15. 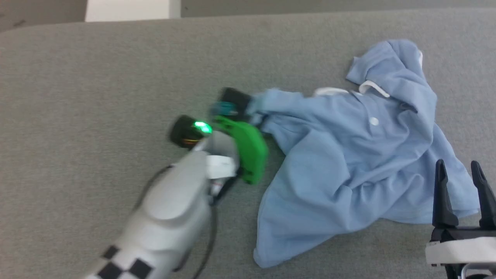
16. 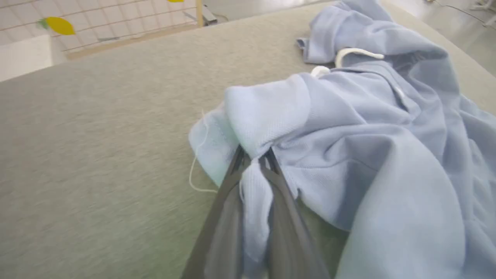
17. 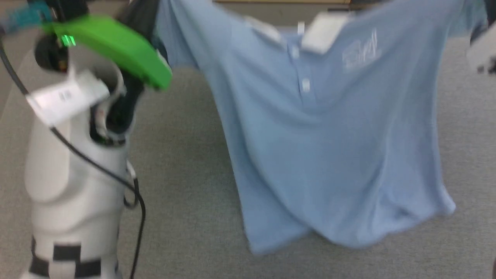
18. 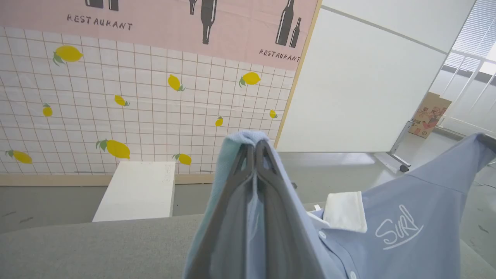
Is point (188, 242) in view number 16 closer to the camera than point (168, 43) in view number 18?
Yep
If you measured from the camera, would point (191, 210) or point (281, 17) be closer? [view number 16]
point (191, 210)
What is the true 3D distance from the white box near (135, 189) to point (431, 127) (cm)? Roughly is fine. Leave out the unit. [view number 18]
308
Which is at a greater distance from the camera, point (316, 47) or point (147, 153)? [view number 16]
point (316, 47)
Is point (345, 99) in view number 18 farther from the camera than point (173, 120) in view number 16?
Yep
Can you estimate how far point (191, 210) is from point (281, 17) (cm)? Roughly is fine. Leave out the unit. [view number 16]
29
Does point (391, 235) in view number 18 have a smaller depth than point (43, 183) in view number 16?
Nope
